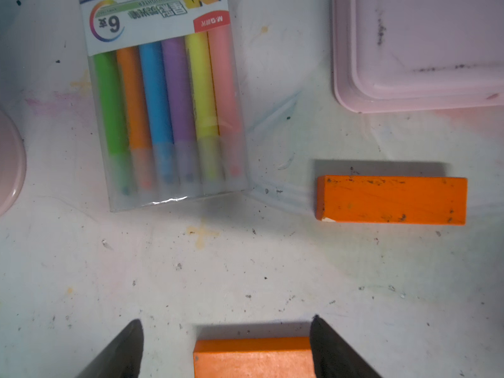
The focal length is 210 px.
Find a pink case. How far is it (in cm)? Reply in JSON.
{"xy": [422, 54], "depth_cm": 11.4}
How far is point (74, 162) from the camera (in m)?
0.160
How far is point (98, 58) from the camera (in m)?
0.140
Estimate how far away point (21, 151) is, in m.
0.159
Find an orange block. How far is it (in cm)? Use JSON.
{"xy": [353, 198], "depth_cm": 13.8}
